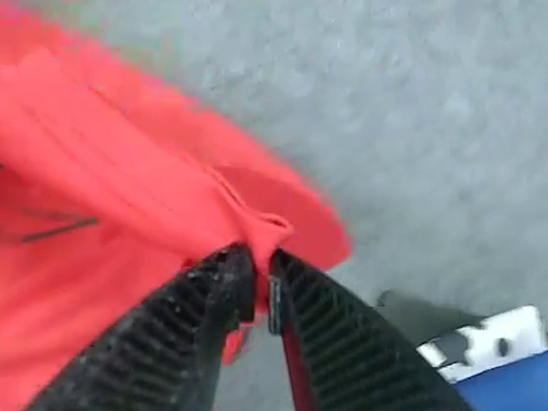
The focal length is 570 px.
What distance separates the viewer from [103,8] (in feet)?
0.953

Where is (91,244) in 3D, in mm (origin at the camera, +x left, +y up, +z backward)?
(82, -17, -262)

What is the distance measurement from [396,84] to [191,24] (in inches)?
4.79

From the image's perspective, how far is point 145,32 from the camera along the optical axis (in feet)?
0.969

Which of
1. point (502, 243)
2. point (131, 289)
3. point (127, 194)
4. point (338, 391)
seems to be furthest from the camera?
point (502, 243)

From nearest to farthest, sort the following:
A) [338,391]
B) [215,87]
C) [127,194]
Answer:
[338,391], [127,194], [215,87]

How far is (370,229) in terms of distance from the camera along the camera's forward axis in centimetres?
32.6

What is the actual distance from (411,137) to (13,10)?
0.722ft

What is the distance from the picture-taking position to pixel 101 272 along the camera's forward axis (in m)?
0.261

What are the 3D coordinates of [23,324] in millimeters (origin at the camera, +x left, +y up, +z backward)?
(108, -51, -254)

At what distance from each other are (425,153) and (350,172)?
0.049 meters

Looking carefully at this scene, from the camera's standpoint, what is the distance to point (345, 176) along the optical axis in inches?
12.68

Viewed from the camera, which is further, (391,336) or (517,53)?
(517,53)

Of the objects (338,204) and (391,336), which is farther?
(338,204)

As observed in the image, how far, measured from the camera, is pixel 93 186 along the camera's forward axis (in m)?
0.179

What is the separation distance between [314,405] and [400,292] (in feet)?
0.809

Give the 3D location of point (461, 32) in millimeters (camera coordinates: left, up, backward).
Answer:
(-114, 105, -339)

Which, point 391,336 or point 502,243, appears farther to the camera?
point 502,243

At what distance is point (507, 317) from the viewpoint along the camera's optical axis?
0.313m

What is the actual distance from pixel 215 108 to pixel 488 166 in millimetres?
169

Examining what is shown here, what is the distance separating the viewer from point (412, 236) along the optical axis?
1.092 ft

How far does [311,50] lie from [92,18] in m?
0.116

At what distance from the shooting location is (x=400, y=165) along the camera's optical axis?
1.085ft
